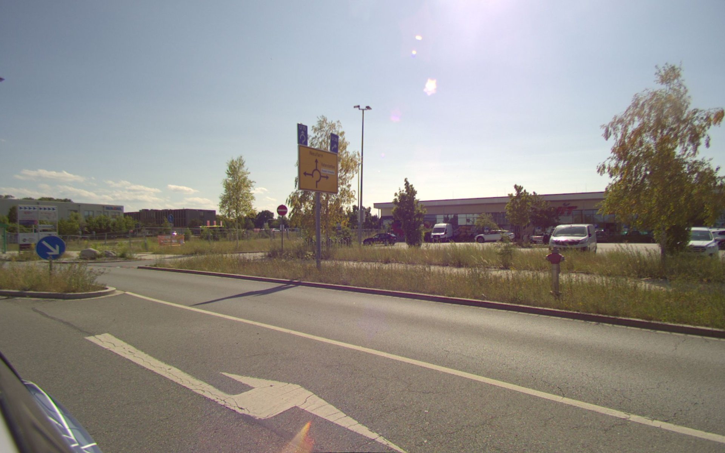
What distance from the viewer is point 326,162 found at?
501 inches

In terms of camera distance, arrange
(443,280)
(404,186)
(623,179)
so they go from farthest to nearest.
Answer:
(404,186) > (623,179) > (443,280)

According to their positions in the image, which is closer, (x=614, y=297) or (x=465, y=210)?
(x=614, y=297)

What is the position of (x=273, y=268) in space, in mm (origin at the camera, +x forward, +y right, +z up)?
(13477, -2984, -1506)

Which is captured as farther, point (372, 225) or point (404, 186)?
point (372, 225)

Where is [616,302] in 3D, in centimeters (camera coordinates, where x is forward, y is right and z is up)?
(702, 485, -140)

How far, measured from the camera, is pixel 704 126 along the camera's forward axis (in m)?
10.9

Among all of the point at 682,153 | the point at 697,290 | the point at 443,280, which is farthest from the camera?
the point at 682,153

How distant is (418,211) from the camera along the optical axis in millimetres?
24060

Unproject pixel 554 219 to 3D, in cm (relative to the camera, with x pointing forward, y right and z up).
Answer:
(5603, 2934, 89)

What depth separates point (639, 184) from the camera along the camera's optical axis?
11.7 metres

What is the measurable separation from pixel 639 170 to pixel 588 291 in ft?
21.5

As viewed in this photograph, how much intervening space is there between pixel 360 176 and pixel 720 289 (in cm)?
2150

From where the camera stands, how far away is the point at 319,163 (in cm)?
1245

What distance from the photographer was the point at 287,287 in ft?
34.3

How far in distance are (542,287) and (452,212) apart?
187ft

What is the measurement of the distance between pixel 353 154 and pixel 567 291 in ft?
49.2

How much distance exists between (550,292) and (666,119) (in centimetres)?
814

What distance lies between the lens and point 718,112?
1082 centimetres

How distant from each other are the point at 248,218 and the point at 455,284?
69.0 ft

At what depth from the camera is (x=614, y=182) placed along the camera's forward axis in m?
13.0

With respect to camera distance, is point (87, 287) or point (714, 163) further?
point (714, 163)

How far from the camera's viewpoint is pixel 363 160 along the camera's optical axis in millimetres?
22665
